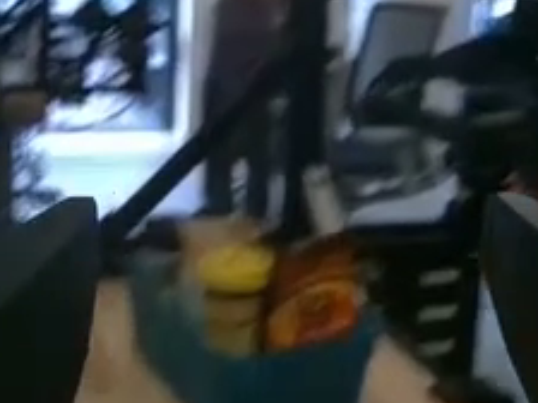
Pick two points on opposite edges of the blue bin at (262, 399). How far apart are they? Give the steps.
Physical span ≈ 17.4 cm
Edges: (135, 334), (359, 398)
Span in pixels = √((359 − 135)² + (398 − 334)²) = 233 px
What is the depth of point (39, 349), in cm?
8.1
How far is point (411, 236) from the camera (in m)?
0.875
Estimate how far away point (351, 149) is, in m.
2.819
